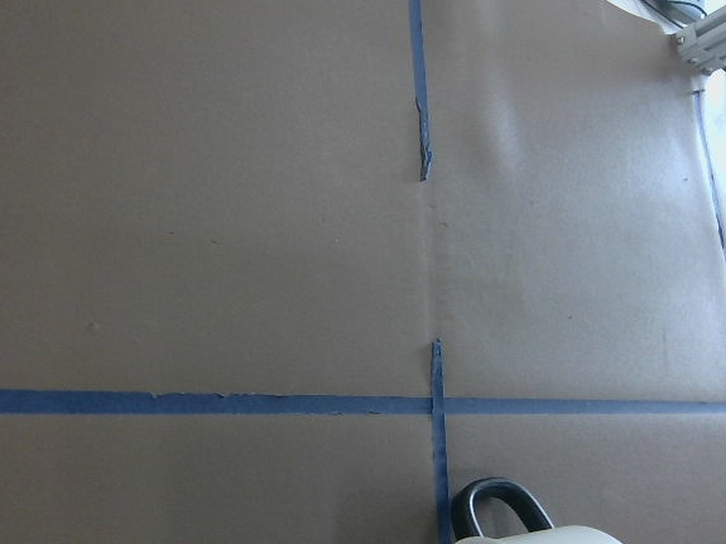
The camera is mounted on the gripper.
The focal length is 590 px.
> The surface at <376, 432> — depth?
327mm
> Please determine how far apart the surface at <553, 240> and the surface at <491, 284> are.
83mm
> Give me the direct distance from the surface at <482, 42> to the surface at <686, 491>.
394mm
> Can you measure the surface at <376, 432> to the surface at <293, 28>?
248mm
> Give me the depth of the surface at <686, 491>.
471mm
> Which is nearer to the camera, would you say: the surface at <215, 542> or the surface at <293, 28>?
The surface at <215, 542>
> Depth estimate for the surface at <491, 284>, please.
405mm
> How far away from the viewer does the surface at <482, 42> sit?
464mm
